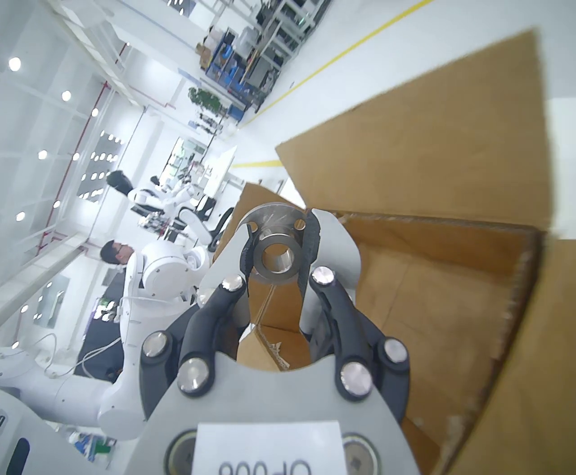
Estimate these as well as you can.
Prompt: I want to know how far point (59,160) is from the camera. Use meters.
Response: Approx. 5.27 m.

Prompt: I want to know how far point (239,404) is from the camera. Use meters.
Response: Approx. 0.05 m.

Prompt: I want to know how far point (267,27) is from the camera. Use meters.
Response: Approx. 3.93 m.

